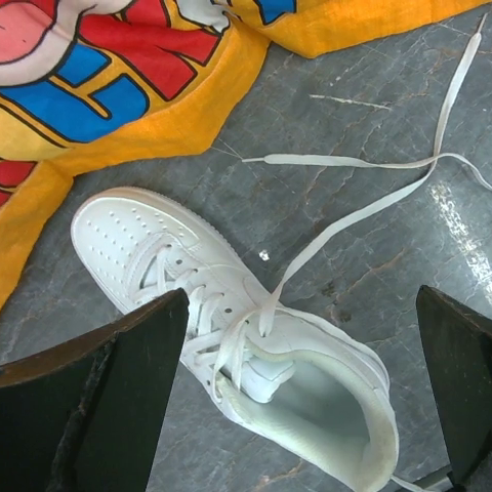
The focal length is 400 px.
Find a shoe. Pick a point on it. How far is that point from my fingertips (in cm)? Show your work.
Where the fingertips would meet: at (301, 297), depth ≈ 14.9 cm
Shoe: at (301, 407), depth ≈ 27.8 cm
Ahead = object depth - fingertip depth = 27.8 - 14.9 = 12.9 cm
Right of the fingertips ≈ -0.1 cm
Down from the fingertips ≈ 9.2 cm
Straight-line distance = √(ahead² + right² + down²) = √(12.9² + (-0.1)² + 9.2²) = 15.8 cm
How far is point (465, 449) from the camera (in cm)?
10.5
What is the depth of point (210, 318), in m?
0.243
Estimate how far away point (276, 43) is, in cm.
32.6
